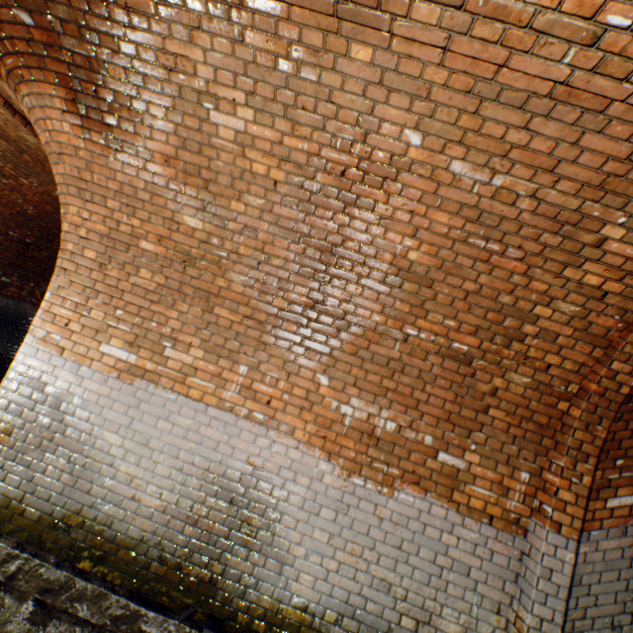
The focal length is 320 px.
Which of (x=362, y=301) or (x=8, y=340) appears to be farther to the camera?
(x=8, y=340)

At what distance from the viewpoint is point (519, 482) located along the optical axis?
2.92 meters

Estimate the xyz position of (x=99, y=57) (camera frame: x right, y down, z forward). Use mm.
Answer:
(-1688, -2011, 2461)

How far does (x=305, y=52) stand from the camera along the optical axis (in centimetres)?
201

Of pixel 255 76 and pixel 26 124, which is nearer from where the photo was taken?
pixel 255 76

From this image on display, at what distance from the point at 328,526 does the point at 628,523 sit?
8.93ft

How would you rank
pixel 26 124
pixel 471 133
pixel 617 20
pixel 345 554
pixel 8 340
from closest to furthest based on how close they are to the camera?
pixel 617 20 → pixel 471 133 → pixel 345 554 → pixel 26 124 → pixel 8 340

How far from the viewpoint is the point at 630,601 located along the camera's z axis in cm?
276

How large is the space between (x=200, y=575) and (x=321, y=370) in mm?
2066

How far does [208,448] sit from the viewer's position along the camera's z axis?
9.79 ft

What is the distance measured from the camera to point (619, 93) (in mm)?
1584

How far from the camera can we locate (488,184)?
2.26m

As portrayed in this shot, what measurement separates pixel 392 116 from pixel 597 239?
1.73 metres

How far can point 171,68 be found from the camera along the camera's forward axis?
2354 mm

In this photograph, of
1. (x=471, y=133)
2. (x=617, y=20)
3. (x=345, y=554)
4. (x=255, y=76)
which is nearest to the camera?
(x=617, y=20)

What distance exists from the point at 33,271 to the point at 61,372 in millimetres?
6678

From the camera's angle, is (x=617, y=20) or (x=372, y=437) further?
(x=372, y=437)

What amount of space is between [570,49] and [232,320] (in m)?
2.92

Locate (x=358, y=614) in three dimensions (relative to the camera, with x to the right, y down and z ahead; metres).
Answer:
(0.36, 2.56, 2.72)

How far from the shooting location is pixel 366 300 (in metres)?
2.96

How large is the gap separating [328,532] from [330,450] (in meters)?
0.70

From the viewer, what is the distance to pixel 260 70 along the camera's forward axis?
2.18 m

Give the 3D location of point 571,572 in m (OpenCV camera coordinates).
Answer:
(2.09, 2.10, 2.60)
